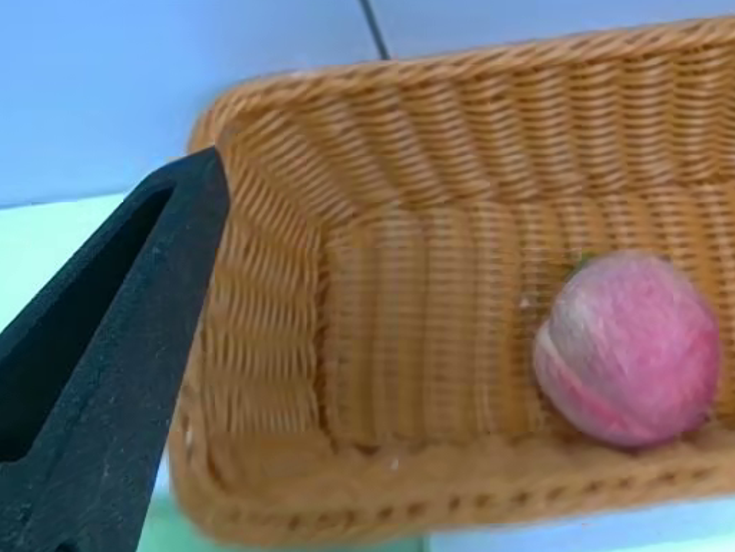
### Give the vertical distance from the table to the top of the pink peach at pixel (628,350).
It reaches 8.8 centimetres.

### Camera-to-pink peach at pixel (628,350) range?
About 35.0 centimetres from the camera.

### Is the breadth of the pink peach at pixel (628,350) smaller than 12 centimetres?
Yes

